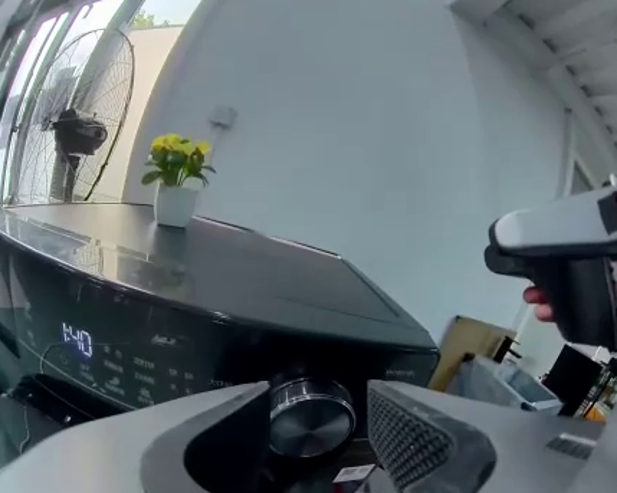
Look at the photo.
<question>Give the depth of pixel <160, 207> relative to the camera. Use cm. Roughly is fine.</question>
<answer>32 centimetres</answer>
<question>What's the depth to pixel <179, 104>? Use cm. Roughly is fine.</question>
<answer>79 centimetres</answer>
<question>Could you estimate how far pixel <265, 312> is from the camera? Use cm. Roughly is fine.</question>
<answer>13 centimetres</answer>
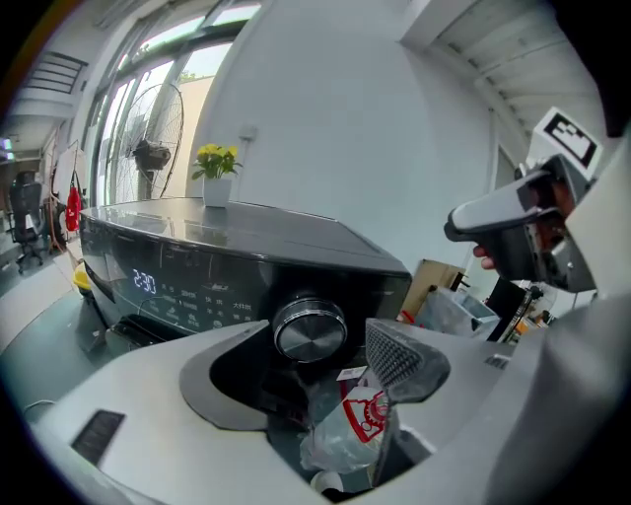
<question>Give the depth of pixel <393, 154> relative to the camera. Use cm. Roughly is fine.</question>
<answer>76 centimetres</answer>
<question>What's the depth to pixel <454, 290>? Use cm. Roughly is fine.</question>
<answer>105 centimetres</answer>
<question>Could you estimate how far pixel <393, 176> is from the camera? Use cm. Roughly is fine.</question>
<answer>80 centimetres</answer>
